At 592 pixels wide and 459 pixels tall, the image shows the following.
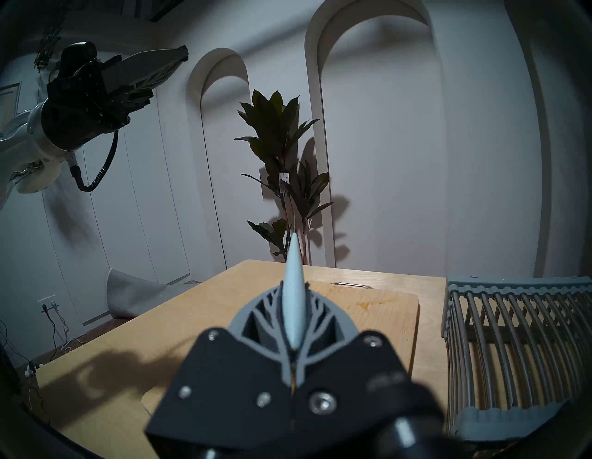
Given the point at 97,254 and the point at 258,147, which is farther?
the point at 97,254

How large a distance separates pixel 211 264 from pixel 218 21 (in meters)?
2.274

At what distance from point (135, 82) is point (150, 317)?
17.03 inches

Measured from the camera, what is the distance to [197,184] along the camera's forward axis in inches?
85.10

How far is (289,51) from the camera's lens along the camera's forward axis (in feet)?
4.564

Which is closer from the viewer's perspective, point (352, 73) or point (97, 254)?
point (352, 73)

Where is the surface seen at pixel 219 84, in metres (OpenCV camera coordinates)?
(-0.692, -1.356, 1.965)

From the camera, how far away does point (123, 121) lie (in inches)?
8.28

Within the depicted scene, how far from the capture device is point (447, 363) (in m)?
0.241

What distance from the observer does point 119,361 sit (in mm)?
301

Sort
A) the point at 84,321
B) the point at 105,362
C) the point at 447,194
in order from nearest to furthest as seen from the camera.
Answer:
the point at 105,362, the point at 447,194, the point at 84,321

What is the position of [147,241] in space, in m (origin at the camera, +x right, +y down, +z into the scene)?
(-1.465, 0.123, 2.147)

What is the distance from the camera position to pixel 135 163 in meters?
2.017

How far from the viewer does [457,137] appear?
1075 millimetres

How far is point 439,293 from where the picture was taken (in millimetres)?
392

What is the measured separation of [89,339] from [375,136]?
269.7cm

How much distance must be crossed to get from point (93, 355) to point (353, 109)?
1.738m

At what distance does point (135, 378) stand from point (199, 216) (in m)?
2.144

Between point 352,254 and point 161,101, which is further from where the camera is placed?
point 161,101

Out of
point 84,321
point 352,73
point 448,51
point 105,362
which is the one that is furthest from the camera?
point 84,321

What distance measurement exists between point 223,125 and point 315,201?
122.5 centimetres

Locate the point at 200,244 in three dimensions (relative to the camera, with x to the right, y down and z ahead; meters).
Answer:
(-0.988, 0.165, 2.356)

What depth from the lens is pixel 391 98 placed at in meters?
1.346
